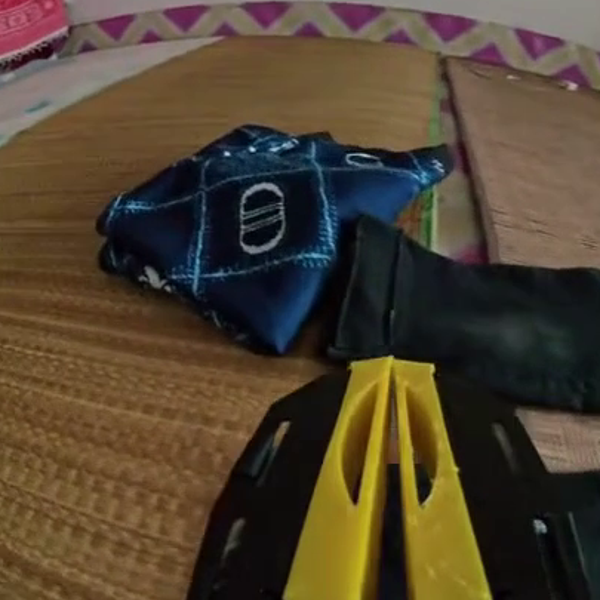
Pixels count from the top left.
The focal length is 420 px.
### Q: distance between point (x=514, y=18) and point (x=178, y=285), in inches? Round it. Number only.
94

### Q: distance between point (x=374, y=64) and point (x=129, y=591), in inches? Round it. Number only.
69

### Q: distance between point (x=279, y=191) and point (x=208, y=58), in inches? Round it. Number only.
62

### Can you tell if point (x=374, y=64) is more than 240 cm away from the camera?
Nope

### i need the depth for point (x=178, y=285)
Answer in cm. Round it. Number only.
44

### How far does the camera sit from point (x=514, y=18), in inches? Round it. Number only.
71

